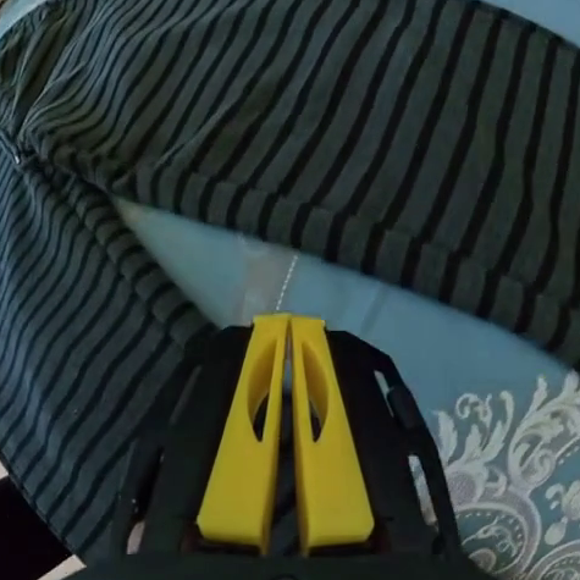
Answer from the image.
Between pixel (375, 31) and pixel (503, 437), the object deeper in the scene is pixel (375, 31).
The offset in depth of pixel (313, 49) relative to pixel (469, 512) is 5.3 centimeters.
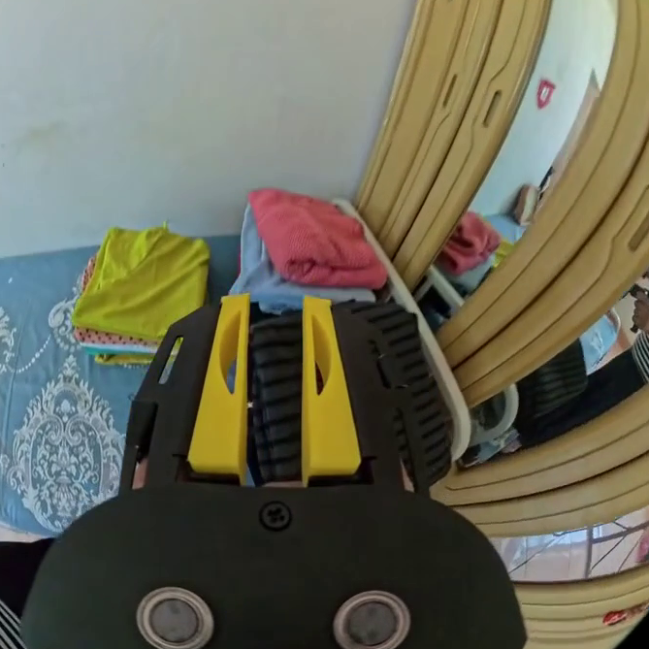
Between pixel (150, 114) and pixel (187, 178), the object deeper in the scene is pixel (187, 178).
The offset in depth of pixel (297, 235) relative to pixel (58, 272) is -9.7 centimeters.
